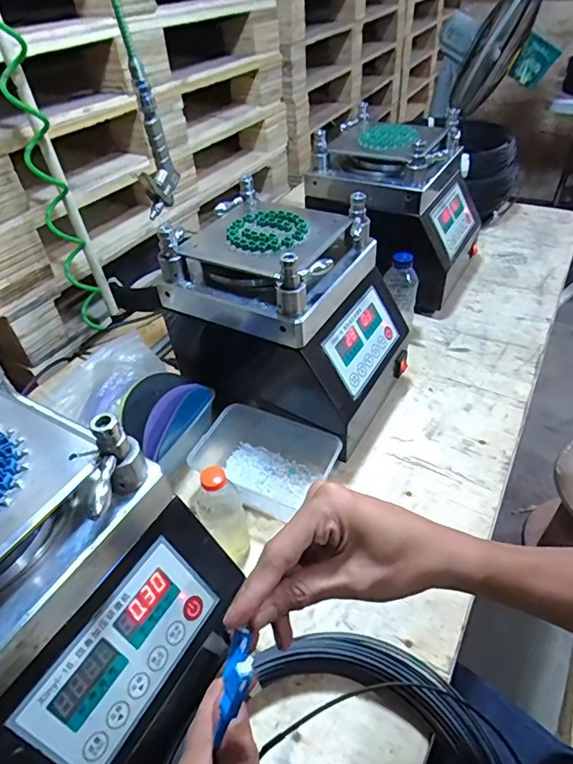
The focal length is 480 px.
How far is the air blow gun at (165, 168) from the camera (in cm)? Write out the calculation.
Edge pixels: (128, 61), (171, 206)
Real span ~ 19.7 cm
Apparent span = sqrt((171 - 128)**2 + (206 - 61)**2) = 151 px
Distance = focal length * real span / apparent span = 480 * 19.7 / 151 = 62.6 cm
